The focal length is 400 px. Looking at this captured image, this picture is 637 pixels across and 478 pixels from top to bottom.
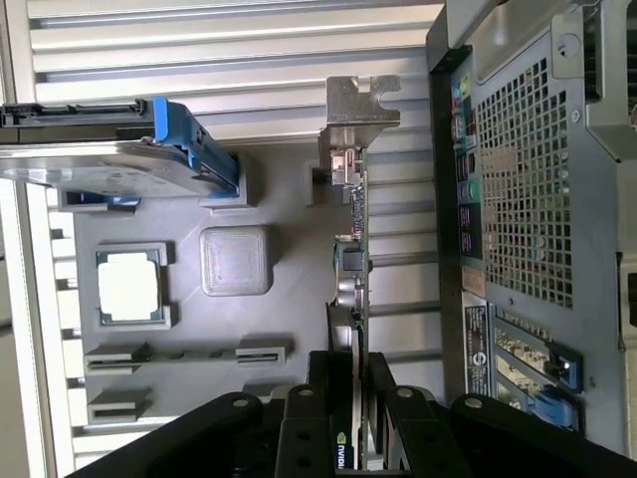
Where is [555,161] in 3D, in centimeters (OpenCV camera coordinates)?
(10.3, -3.5, 17.0)

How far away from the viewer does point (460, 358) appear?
29.5 centimetres

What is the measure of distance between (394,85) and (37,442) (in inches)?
14.65

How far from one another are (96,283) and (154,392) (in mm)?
95

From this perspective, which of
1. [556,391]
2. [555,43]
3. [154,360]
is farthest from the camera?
[154,360]

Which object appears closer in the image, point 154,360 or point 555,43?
point 555,43

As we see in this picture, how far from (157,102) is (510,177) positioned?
0.575ft

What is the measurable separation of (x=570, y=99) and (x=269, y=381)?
26.2 centimetres

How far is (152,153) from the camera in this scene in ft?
0.518

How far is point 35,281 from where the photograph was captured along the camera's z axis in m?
0.307

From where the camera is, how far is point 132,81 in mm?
298

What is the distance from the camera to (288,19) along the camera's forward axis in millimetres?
297

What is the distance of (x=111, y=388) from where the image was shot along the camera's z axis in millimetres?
301

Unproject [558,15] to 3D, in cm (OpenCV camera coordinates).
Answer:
(9.2, -8.7, 14.9)

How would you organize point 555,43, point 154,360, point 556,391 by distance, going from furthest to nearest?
1. point 154,360
2. point 556,391
3. point 555,43

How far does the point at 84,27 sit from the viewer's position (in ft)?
0.969

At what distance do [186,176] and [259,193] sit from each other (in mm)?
92

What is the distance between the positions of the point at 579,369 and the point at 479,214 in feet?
0.378

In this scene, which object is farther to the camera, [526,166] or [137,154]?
[526,166]

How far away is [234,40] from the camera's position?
0.975ft

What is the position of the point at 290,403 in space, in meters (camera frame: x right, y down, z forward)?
(-0.008, 0.044, 0.109)

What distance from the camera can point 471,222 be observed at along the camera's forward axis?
0.871ft

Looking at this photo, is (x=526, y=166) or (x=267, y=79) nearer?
(x=526, y=166)
